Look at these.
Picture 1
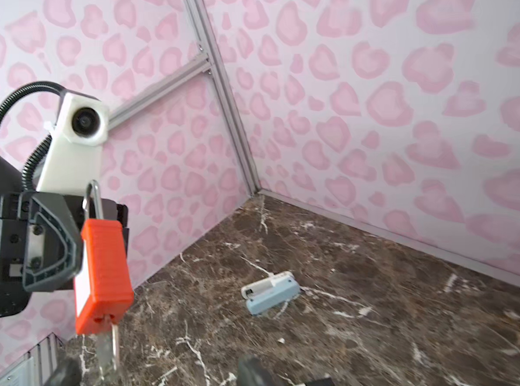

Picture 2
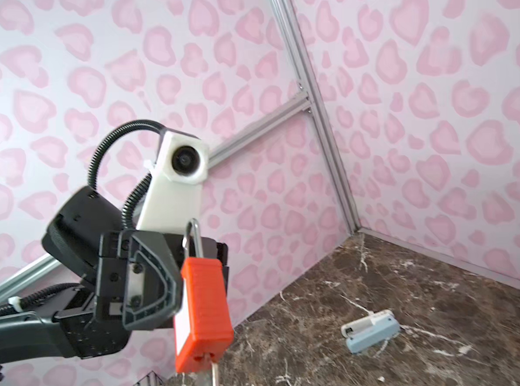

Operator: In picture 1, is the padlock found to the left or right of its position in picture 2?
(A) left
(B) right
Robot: (A) left
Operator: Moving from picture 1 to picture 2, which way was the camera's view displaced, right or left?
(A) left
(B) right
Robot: (A) left
